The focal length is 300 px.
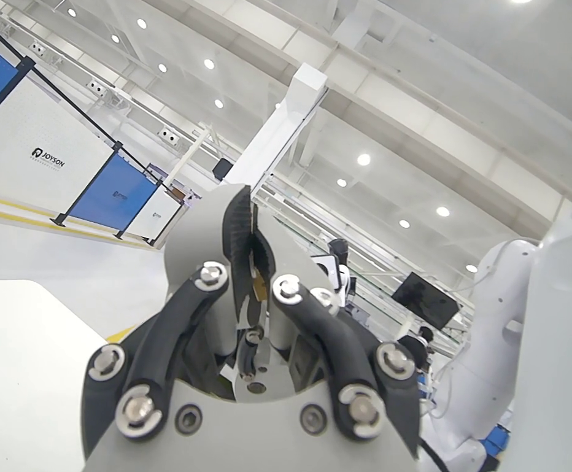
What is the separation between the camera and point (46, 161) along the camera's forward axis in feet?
7.941

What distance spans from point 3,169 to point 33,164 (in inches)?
10.14

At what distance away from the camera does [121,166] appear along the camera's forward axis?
11.207 feet

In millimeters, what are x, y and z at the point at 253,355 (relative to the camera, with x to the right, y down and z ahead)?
(-20, 75, 189)

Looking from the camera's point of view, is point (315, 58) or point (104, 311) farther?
point (315, 58)

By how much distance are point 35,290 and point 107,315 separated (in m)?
1.780

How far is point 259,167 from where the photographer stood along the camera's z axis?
12.116ft

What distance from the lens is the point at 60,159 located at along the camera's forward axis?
2.551 meters

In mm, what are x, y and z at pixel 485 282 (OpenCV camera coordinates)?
(310, 71, 476)

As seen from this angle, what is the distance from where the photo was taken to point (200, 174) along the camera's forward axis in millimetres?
5998

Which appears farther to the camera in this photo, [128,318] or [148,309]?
[148,309]

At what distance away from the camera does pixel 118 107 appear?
5.589 metres

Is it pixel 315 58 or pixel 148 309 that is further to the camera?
pixel 315 58

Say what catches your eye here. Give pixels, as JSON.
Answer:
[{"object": "small brass key", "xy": [261, 289]}]

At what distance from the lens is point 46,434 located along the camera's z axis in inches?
13.48

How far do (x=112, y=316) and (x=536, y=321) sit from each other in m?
2.493

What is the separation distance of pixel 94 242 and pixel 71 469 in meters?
3.607

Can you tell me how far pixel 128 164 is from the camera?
3502 mm
